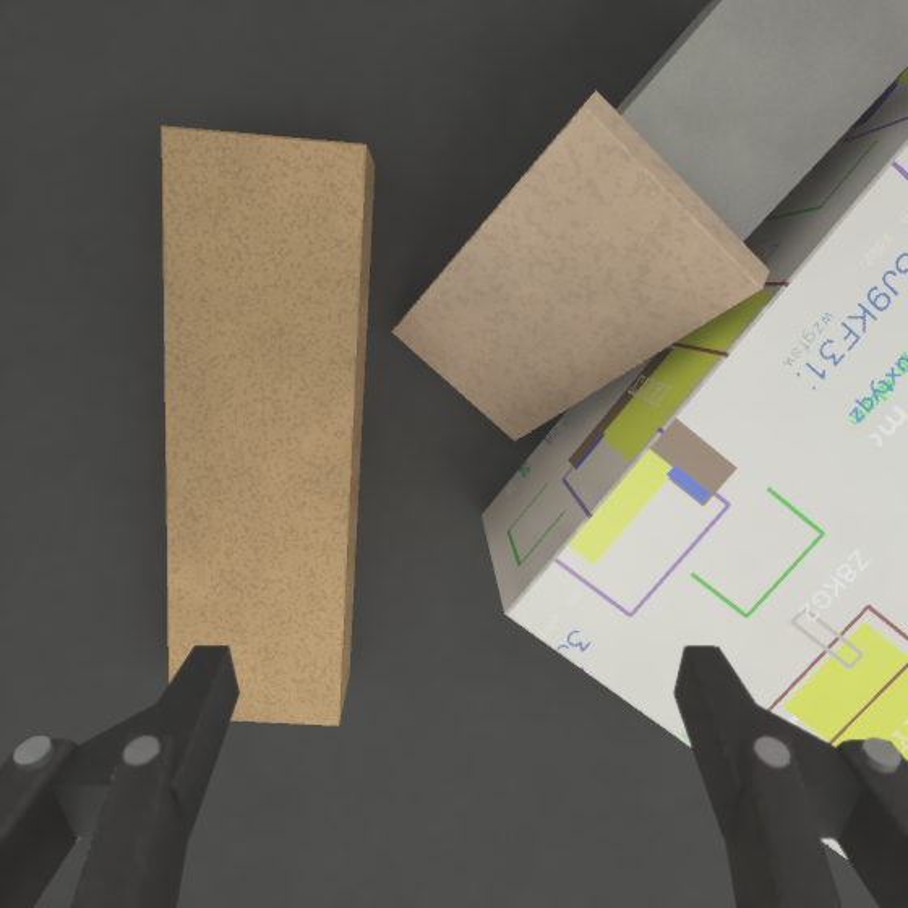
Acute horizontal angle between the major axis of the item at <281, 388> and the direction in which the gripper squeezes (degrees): 85
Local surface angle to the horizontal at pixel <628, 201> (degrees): 48
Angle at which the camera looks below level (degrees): 77
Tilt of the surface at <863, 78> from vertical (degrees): 90
